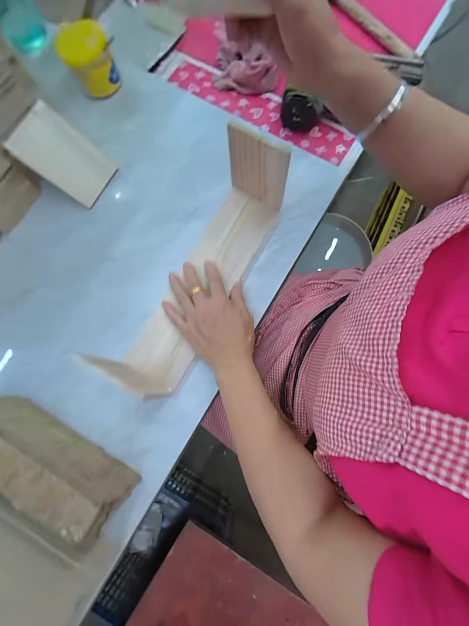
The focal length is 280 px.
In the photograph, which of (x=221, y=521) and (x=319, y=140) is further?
(x=221, y=521)

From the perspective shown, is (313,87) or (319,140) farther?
(319,140)

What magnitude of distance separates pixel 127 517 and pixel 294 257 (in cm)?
43.9

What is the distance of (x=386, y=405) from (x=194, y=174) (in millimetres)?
465

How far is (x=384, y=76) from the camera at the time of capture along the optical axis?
11.47 inches

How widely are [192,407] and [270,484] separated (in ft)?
0.55

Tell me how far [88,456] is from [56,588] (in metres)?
0.12

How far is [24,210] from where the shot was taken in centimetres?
47.9

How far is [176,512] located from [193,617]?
42.8cm

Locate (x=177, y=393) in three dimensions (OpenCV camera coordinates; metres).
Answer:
(-0.079, 0.117, 0.391)

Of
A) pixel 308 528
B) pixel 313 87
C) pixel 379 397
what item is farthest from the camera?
pixel 313 87

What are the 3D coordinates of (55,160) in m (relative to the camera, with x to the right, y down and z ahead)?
(-0.268, -0.226, 0.461)

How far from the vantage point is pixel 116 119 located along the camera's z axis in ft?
1.71

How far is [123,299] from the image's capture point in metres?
0.44

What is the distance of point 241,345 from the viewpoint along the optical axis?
0.36 metres

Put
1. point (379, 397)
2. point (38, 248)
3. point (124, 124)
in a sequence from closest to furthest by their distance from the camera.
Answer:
1. point (379, 397)
2. point (38, 248)
3. point (124, 124)

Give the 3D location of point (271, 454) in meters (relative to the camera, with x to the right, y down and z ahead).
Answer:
(0.040, 0.149, 0.274)

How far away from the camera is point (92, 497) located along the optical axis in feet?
0.91

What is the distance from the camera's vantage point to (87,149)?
485 millimetres

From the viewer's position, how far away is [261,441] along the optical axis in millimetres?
286

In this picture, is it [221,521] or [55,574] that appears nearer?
[55,574]

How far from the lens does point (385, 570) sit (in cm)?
14.6

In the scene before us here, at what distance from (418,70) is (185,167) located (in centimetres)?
44.0
